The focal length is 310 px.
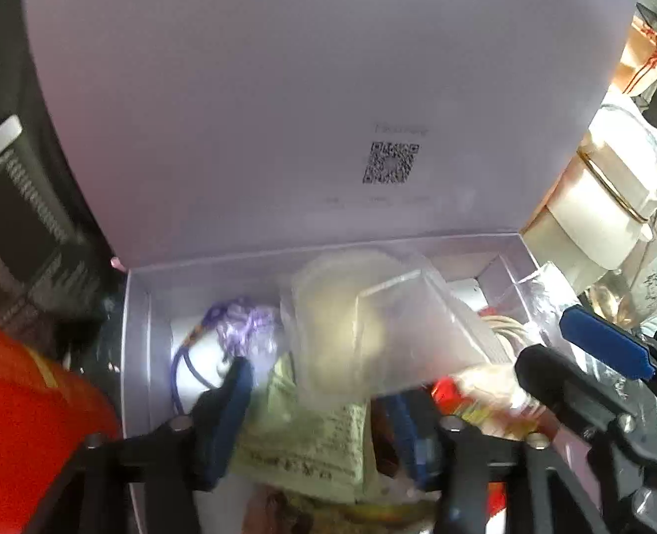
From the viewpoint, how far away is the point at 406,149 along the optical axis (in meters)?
0.093

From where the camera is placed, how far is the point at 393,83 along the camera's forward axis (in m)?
0.072

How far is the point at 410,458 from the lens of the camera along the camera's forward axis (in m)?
0.066

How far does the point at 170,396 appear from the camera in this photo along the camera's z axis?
0.432 ft

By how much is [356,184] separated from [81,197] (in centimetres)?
11.3

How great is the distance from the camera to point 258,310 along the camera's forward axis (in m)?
0.140

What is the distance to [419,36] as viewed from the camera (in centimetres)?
6.0

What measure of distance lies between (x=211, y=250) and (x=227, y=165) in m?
0.040

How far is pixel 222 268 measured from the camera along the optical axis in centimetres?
12.1

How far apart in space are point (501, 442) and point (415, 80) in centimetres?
10.4

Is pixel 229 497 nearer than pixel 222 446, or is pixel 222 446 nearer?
pixel 222 446

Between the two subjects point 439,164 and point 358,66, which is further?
point 439,164

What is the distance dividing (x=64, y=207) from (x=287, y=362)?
4.52 inches

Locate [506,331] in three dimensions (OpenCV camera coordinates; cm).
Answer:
(9.9, 3.4, 14.6)

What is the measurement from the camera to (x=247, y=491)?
4.48 inches

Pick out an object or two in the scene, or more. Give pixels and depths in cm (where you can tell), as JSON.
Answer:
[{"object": "clear zip bag", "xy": [364, 327]}, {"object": "purple tassel", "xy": [241, 327], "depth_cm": 13.6}]

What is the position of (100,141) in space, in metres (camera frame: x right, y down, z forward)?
(-0.062, -0.036, 0.062)

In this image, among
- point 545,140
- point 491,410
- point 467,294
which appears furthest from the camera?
point 467,294
